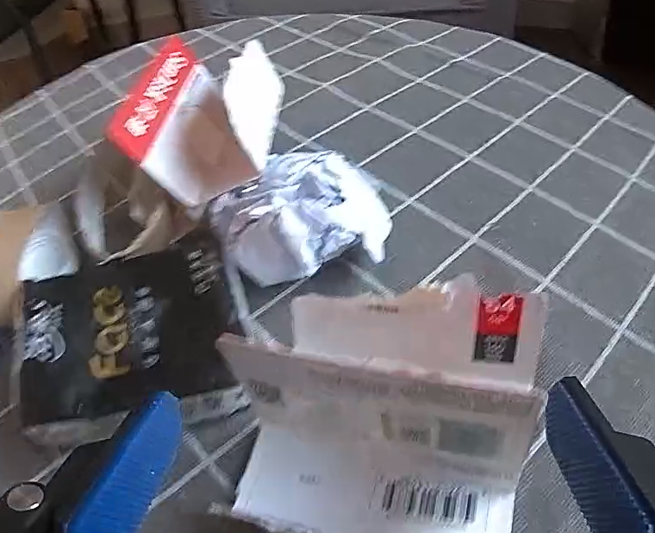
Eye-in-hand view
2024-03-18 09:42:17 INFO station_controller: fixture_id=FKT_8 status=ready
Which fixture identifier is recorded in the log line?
FKT_8
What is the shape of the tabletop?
Rounded
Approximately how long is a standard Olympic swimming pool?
A standard Olympic swimming pool is 50 metres long.
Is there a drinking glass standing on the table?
No, there is not.
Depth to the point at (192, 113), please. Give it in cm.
~20.6 centimeters
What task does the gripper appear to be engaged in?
Picking up discarded packaging and paper
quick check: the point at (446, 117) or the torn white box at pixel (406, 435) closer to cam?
the torn white box at pixel (406, 435)
